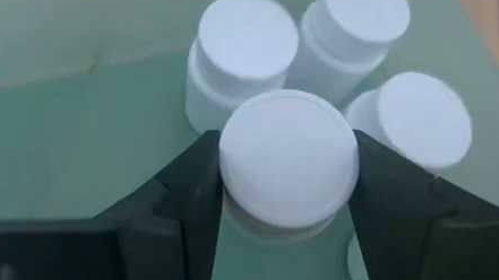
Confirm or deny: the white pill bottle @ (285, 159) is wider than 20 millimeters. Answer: Yes.
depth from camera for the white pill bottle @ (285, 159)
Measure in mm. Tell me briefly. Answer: Approximately 93 millimeters.
